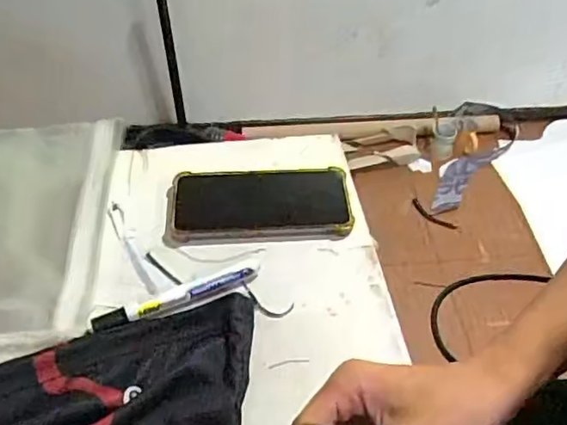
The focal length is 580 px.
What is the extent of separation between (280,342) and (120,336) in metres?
0.125

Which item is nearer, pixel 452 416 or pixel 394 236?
pixel 452 416

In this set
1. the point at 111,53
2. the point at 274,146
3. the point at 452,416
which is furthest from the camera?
the point at 111,53

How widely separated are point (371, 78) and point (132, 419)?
172.3cm

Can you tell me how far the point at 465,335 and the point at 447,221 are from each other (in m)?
0.415

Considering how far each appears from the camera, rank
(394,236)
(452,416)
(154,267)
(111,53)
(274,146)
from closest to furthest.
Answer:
1. (452,416)
2. (154,267)
3. (274,146)
4. (394,236)
5. (111,53)

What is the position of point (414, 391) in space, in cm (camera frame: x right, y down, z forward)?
(7.1, 9.8, 31.5)

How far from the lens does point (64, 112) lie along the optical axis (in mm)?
2106

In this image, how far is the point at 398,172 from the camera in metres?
1.855

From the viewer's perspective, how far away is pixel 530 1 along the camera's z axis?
1783 millimetres

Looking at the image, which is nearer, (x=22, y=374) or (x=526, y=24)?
(x=22, y=374)

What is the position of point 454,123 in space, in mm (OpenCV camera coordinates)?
(579, -301, 1964)

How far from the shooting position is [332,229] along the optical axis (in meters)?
0.526

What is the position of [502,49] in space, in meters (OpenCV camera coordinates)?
(0.720, -0.535, 1.907)

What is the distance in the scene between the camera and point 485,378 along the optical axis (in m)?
0.323

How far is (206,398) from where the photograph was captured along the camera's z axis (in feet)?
1.356

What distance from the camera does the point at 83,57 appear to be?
1929 millimetres

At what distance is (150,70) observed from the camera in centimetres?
198.6

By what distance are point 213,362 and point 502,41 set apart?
1.772 metres

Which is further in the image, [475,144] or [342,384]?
[475,144]

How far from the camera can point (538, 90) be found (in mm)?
1986

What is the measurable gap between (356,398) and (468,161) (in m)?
1.713

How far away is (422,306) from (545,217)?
24.89 inches
